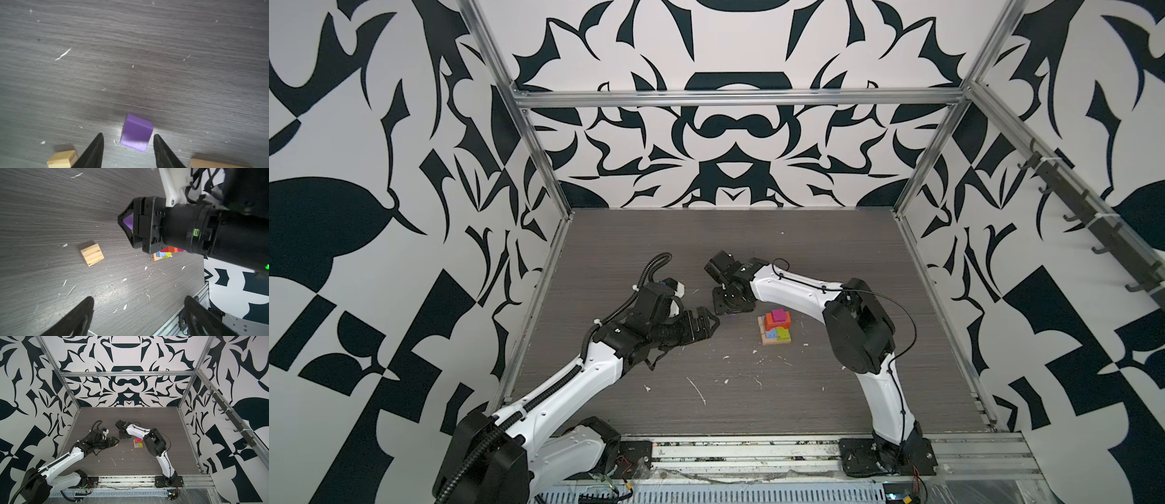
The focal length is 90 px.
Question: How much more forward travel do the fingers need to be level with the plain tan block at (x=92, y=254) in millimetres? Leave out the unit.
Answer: 84

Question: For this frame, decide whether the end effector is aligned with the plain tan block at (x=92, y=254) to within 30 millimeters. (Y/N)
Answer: N

